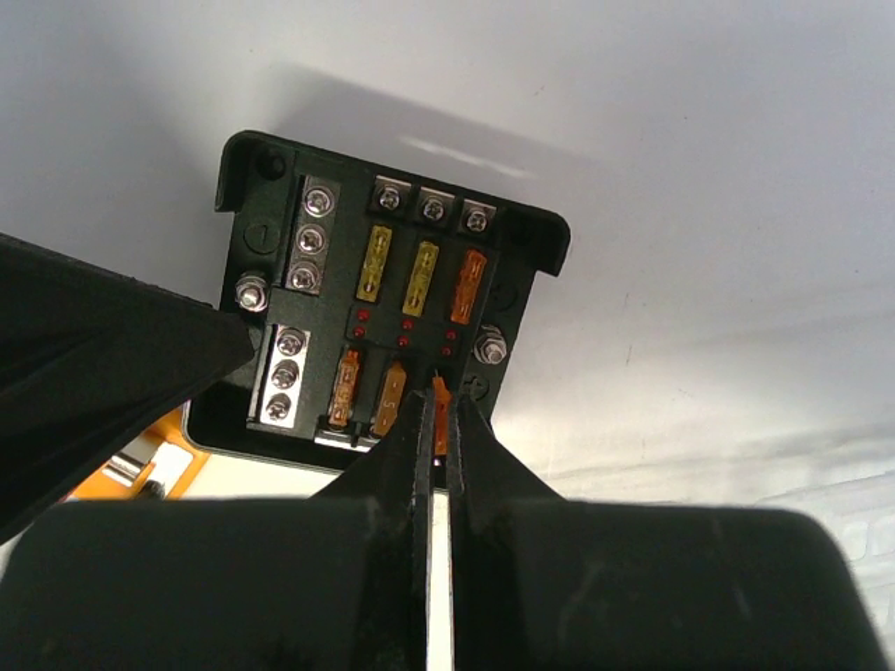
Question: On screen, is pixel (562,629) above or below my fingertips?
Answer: below

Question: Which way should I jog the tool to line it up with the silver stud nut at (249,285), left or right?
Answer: left

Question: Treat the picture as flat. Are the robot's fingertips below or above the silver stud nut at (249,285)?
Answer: below

